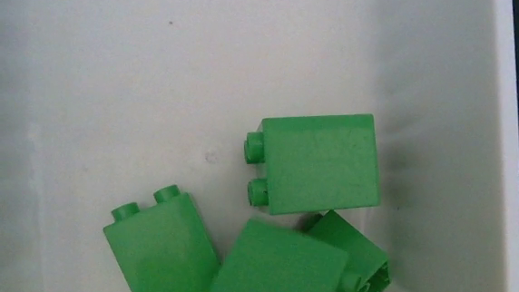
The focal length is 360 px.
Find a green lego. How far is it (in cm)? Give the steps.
Pixel: (318, 160)
Opposite edges: (308, 117), (315, 211)
Apparent size = √((315 − 308)² + (211 − 117)²) = 94 px
Actual size ≈ 3.0 cm
Distance from the camera = focal length × actual size ÷ apparent size = 360 × 3.0 ÷ 94 = 11.5 cm
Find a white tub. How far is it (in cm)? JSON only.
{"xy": [138, 82], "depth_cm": 13.6}
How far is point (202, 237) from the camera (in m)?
0.13
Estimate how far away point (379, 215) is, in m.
0.15
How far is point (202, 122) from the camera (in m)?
0.14
